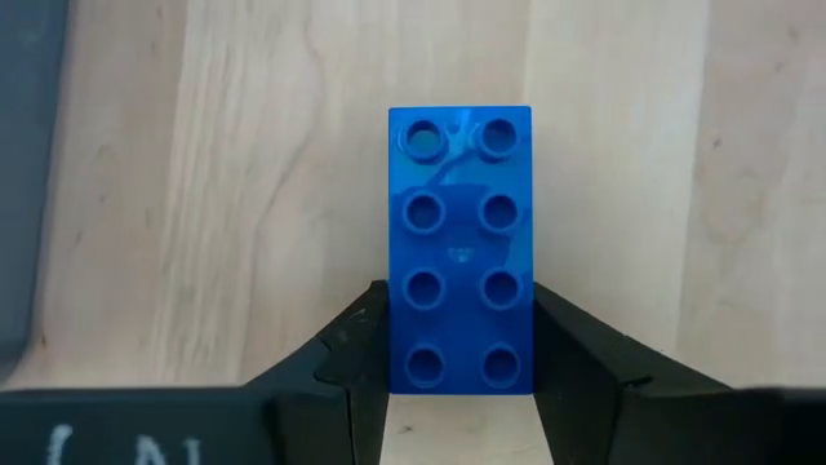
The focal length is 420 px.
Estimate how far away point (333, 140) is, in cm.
10.9
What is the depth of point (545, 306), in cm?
8.9
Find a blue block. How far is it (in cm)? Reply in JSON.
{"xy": [460, 150], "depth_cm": 8.9}
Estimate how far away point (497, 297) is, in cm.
8.9
